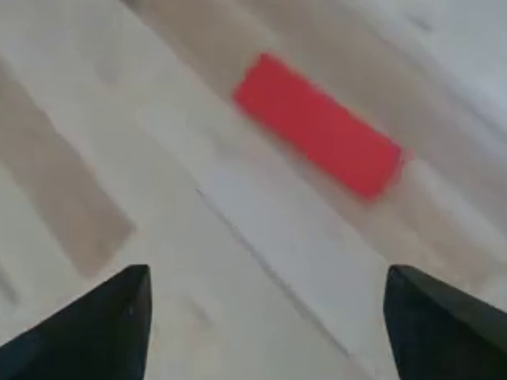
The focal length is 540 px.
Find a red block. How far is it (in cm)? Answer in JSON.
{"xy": [357, 154], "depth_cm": 25.6}
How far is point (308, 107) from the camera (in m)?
0.269
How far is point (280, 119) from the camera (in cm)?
27.3
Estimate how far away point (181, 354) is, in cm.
29.2
